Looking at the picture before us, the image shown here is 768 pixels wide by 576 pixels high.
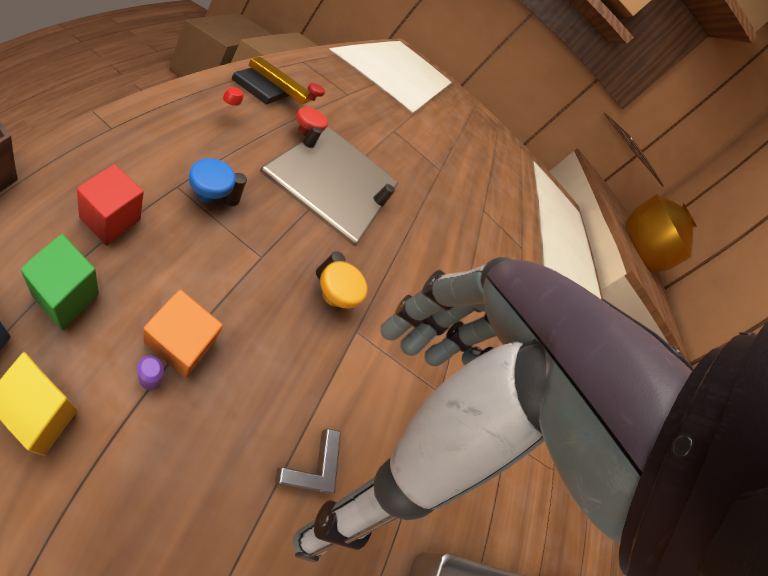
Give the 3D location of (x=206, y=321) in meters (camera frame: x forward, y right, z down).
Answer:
(0.245, -0.132, 0.025)

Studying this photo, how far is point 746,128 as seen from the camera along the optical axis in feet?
4.086

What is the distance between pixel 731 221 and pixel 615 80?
3.239 feet

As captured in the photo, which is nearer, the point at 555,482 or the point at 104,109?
the point at 104,109

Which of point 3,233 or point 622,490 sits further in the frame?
point 3,233

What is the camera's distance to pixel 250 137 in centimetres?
41.4

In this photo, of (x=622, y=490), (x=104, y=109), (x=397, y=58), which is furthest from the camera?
(x=397, y=58)

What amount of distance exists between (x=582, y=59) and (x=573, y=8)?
0.299m

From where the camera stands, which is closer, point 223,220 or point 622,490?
point 622,490

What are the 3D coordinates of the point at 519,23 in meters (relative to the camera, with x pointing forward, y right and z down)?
(1.506, 0.748, -1.459)

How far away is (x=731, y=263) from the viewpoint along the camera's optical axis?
110.1 cm

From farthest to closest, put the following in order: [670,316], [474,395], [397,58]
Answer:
[670,316] > [397,58] > [474,395]

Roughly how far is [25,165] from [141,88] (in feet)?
5.743

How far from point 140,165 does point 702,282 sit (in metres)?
1.986

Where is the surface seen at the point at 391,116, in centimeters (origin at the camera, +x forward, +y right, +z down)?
(69.1, 1.6, -35.8)

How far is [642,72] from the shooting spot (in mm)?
1374

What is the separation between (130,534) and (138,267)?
0.211m

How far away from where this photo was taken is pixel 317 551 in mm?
117

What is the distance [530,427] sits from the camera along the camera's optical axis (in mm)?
74

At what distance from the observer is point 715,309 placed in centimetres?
108.7

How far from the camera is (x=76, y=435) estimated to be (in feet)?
0.550

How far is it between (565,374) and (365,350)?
300mm

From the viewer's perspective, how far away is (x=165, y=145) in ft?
1.078
